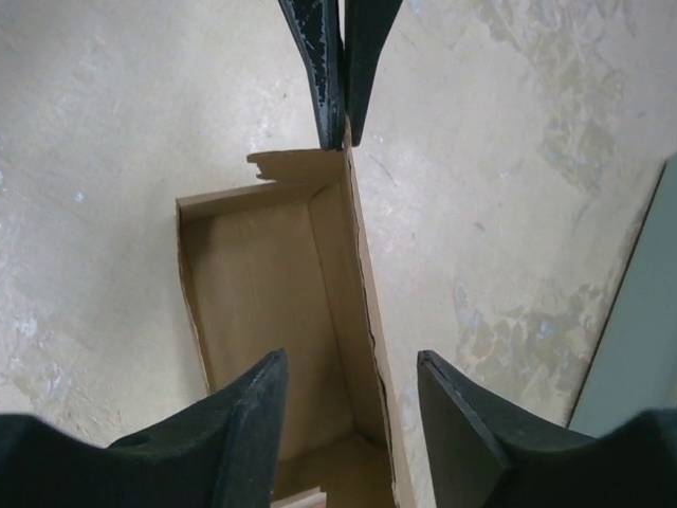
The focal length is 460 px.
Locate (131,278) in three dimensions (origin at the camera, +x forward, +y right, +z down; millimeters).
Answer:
(291, -129, 16)

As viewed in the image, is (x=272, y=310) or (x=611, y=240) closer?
(x=272, y=310)

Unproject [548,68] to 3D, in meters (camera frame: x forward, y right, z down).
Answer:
(0.418, 0.195, -0.172)

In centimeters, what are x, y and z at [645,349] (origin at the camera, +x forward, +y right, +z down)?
(34.8, 24.2, 7.6)

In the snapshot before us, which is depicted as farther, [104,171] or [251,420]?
[104,171]

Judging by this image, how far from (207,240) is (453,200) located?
0.637 ft

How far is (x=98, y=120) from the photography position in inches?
11.58

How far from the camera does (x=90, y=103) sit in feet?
0.96

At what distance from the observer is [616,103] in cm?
44.3

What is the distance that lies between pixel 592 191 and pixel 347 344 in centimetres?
28.5

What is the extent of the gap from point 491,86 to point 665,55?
0.793 feet

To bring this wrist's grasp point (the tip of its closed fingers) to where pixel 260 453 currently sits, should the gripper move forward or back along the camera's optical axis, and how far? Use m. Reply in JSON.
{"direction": "back", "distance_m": 0.047}

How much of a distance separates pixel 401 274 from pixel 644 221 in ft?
0.90

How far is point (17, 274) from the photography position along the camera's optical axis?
27.3cm

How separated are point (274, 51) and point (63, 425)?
0.28 m

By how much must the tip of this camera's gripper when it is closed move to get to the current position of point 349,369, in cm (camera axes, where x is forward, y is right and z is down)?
(17.1, 0.3, 5.2)

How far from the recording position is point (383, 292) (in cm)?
34.4

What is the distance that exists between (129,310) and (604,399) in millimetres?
362

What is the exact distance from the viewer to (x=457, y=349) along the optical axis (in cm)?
36.0

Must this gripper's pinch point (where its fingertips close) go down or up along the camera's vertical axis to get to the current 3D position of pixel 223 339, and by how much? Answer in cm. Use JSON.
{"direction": "down", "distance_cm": 2.8}

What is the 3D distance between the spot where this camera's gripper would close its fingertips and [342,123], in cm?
7.2

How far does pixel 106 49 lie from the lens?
29.9cm

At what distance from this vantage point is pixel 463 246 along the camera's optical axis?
1.216 ft

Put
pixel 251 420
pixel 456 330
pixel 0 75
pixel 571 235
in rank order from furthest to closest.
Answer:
1. pixel 571 235
2. pixel 456 330
3. pixel 0 75
4. pixel 251 420

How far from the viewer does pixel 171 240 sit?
11.85 inches

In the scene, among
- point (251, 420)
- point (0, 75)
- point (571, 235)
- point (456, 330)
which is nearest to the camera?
point (251, 420)
